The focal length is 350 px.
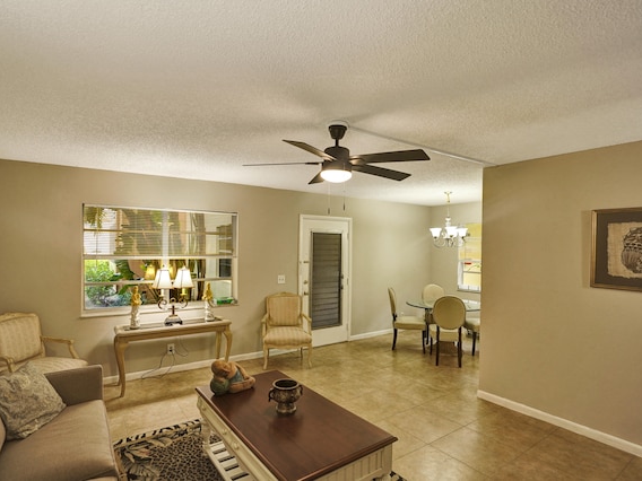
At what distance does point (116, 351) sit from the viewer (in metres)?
3.66

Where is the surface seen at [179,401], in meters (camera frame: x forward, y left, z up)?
(3.56, 1.47, -1.66)

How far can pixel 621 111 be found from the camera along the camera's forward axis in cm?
231

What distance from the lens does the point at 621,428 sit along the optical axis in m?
2.97

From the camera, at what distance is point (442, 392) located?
4.01 metres

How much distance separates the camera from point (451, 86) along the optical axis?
1960 millimetres

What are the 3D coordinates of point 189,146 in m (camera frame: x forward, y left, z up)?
(3.07, 1.18, 0.84)

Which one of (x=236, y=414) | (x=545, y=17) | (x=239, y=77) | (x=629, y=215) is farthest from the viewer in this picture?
(x=629, y=215)

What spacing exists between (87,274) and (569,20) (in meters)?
4.67

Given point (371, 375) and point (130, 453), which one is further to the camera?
point (371, 375)

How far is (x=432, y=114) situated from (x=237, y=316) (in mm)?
3690

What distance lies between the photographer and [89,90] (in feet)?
6.51

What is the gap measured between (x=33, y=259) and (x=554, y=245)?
5237mm

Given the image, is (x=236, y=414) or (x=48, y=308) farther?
(x=48, y=308)

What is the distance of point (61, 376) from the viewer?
2.50 meters

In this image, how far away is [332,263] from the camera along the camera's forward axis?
5914 mm

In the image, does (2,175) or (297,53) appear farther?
(2,175)

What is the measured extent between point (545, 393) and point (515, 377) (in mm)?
271

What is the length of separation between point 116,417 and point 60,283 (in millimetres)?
1600

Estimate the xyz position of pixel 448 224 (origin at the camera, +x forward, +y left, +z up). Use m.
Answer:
(5.69, -2.02, 0.26)

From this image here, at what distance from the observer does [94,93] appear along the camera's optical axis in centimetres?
202

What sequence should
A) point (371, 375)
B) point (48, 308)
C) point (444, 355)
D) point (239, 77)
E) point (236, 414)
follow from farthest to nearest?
point (444, 355) > point (371, 375) > point (48, 308) > point (236, 414) > point (239, 77)

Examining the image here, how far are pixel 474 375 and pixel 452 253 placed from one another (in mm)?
2861
